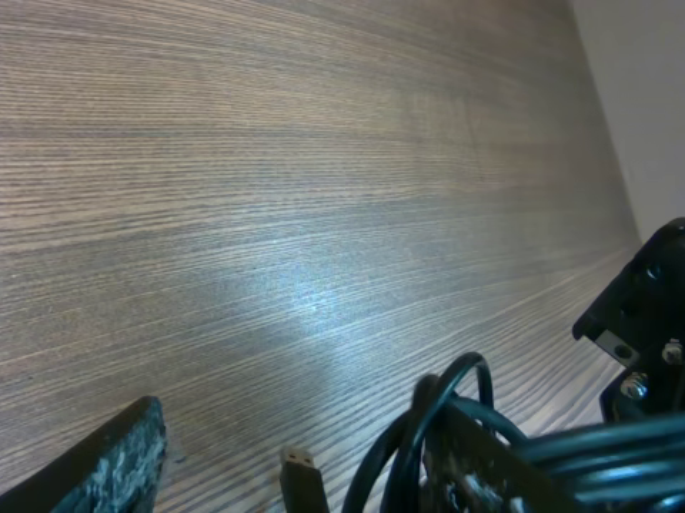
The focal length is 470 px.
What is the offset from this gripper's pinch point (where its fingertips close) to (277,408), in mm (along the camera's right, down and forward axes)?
(-28, 54, 171)

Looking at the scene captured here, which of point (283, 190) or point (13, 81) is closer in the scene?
point (13, 81)

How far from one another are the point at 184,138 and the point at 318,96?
124mm

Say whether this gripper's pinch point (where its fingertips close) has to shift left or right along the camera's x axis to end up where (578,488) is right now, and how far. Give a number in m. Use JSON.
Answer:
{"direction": "right", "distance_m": 0.056}

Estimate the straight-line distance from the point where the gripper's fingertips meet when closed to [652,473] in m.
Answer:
0.076

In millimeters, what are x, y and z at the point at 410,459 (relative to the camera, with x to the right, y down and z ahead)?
(13, 40, 92)

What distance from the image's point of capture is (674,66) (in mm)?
759

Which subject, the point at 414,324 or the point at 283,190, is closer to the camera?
the point at 283,190

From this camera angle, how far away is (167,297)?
0.764 ft

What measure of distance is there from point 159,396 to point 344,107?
0.250 m

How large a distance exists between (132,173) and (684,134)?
84.5 centimetres

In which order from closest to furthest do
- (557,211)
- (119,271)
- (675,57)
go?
(119,271) → (557,211) → (675,57)

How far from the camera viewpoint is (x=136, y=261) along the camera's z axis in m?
0.225

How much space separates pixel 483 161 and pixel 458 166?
0.050m

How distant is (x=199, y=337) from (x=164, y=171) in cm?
9.2

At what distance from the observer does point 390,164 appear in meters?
0.387

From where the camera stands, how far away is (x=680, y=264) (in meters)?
0.164

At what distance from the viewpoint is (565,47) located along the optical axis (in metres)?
0.767

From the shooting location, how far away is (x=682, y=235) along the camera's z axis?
16.7 cm

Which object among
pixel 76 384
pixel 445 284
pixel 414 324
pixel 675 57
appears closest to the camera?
pixel 76 384

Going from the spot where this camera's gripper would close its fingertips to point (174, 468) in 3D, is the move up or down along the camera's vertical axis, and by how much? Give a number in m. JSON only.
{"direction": "down", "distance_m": 0.069}

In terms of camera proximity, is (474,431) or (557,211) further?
(557,211)

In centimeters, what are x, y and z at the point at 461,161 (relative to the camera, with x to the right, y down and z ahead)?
(11.5, -9.3, 46.7)

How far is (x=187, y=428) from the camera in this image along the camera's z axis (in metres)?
0.226

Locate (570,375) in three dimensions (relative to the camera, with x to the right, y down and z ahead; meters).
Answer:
(0.250, 0.132, 0.534)

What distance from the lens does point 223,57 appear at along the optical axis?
290 mm

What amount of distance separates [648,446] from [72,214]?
228mm
